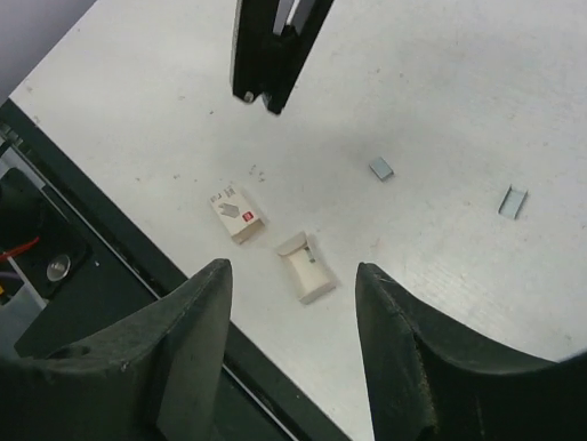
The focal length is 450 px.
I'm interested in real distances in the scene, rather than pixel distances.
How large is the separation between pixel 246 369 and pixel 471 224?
0.695 ft

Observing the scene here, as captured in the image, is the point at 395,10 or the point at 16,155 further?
the point at 16,155

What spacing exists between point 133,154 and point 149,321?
0.452 meters

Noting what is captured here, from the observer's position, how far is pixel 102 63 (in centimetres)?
59.5

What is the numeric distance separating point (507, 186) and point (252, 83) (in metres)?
0.212

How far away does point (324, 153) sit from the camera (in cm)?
41.4

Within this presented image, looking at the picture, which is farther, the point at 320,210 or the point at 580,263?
the point at 320,210

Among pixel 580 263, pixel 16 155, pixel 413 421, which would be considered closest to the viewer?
pixel 413 421

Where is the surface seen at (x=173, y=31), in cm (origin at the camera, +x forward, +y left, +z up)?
(56.6, 15.3, 24.0)

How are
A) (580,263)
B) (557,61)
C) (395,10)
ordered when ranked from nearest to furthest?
(580,263), (557,61), (395,10)

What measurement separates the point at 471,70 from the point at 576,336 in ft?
0.770

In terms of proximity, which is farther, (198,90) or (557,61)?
(198,90)

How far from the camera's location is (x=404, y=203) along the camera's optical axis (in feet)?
1.207

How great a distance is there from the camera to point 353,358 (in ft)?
1.103

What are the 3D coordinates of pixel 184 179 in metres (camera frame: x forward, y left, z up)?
(0.464, 0.112, 0.042)

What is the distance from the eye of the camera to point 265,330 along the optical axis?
370 millimetres

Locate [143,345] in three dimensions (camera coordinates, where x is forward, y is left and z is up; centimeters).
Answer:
(7.7, 2.5, -2.1)

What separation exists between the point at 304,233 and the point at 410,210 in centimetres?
8.9

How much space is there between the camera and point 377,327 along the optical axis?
109 millimetres

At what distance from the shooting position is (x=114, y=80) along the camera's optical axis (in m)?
0.570

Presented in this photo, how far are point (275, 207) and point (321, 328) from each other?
119mm

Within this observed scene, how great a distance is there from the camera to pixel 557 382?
0.133ft

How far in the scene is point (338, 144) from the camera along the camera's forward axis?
412 millimetres
